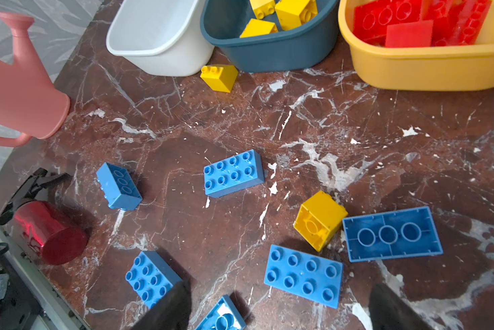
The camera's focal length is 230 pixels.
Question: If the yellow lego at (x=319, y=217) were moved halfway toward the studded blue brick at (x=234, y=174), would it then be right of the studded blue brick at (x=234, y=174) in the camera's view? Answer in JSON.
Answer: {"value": "yes"}

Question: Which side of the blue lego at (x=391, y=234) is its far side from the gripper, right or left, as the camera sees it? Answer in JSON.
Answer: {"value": "right"}

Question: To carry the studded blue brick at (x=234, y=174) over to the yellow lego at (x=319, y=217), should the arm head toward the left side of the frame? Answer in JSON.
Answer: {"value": "no"}

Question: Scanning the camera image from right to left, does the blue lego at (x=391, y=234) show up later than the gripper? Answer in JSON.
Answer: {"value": "no"}

